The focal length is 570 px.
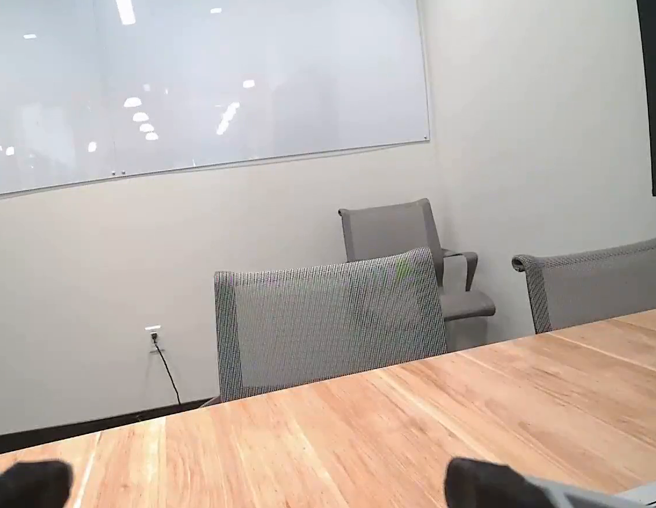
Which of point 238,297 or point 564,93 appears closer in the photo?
point 238,297

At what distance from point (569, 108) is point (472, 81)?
0.61 meters

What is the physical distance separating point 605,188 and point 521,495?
6.176 feet

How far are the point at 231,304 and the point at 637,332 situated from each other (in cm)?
75.8

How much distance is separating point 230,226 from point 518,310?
1.28 m

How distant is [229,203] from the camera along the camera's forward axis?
2.56 meters

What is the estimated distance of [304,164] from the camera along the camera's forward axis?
2645mm

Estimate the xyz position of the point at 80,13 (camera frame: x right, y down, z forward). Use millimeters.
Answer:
(-1040, -1058, 2337)

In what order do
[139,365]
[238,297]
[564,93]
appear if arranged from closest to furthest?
1. [238,297]
2. [564,93]
3. [139,365]

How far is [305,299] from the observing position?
1138 mm

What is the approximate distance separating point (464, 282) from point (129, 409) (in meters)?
1.65

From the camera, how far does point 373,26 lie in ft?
8.81

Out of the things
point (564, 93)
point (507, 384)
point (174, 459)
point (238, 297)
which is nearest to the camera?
point (174, 459)

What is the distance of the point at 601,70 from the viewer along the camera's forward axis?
5.577 feet

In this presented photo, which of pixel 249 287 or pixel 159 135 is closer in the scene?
pixel 249 287

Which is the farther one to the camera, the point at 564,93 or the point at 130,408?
the point at 130,408

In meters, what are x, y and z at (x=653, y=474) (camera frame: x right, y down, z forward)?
(0.334, 0.216, 0.544)

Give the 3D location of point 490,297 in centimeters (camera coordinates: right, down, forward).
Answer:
(71.0, 17.8, 248.0)

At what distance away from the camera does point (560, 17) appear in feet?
6.00

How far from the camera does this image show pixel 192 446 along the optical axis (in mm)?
713

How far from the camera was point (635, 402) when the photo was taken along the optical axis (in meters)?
0.72

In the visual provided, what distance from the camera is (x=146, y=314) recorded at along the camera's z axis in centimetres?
249.9

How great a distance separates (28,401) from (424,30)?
8.285 ft
